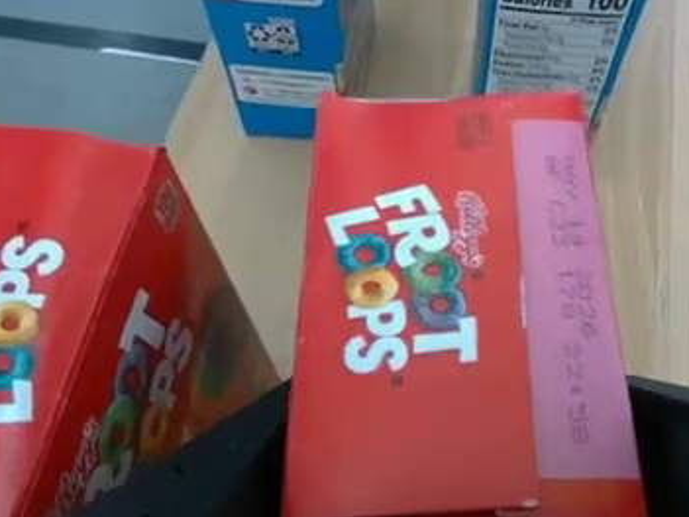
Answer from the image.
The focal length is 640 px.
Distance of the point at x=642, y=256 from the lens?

15.2 in

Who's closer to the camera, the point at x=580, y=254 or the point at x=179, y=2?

The point at x=580, y=254

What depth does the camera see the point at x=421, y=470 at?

2.9 in

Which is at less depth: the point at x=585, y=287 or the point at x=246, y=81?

The point at x=585, y=287

